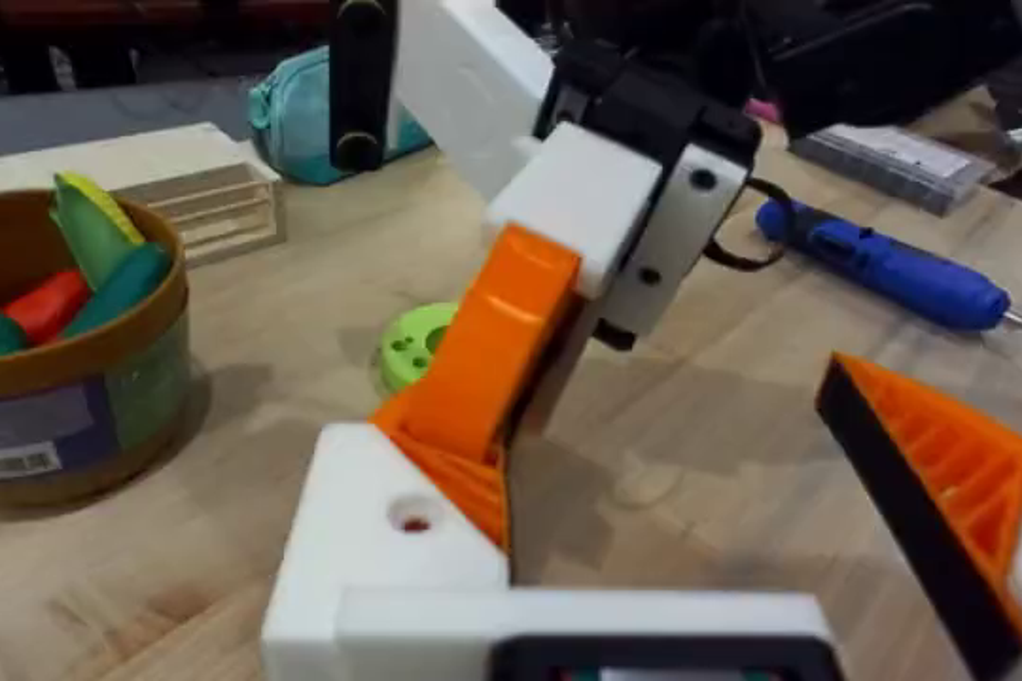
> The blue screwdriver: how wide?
45 mm
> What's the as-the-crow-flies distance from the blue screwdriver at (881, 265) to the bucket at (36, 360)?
572 mm
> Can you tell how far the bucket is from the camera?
258 mm
